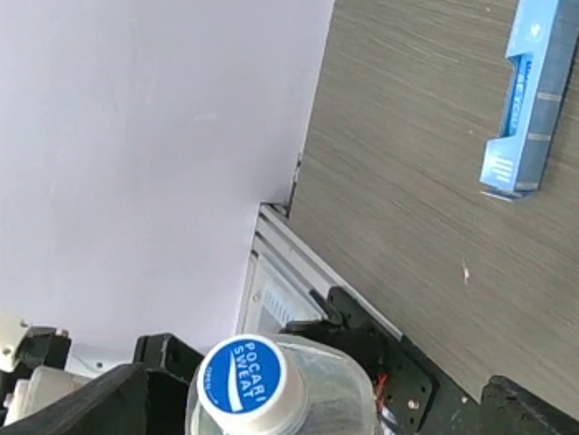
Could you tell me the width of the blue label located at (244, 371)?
approximately 2.5 cm
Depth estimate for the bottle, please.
approximately 20.4 cm
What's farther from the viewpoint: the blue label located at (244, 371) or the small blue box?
the small blue box
